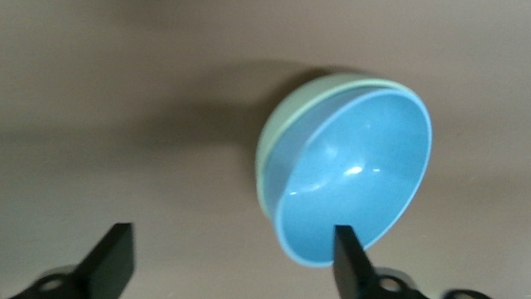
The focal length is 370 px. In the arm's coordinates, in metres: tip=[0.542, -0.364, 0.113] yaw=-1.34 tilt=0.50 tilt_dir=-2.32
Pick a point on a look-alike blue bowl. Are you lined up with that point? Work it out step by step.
Look-alike blue bowl: pixel (348, 163)
Spot straight below the gripper: (193, 105)
Error right in the image ≈ 0.120 m
Error up in the image ≈ -0.064 m
Image right, in the arm's axes = (cos(yaw), sin(yaw)) = (cos(-1.34), sin(-1.34)) = (0.229, -0.973)
Image up, in the arm's axes = (-sin(yaw), cos(yaw)) = (0.973, 0.229)
Move = error right · image right + error up · image up = 0.120 · (0.229, -0.973) + (-0.064) · (0.973, 0.229) = (-0.035, -0.131) m
Goal = tip + move = (0.542, -0.364) + (-0.035, -0.131) = (0.507, -0.495) m
Length of the move = √((-0.035)² + (-0.131)²) = 0.136 m
Lined up (within 0.02 m)? 0.136 ≥ 0.02, so no
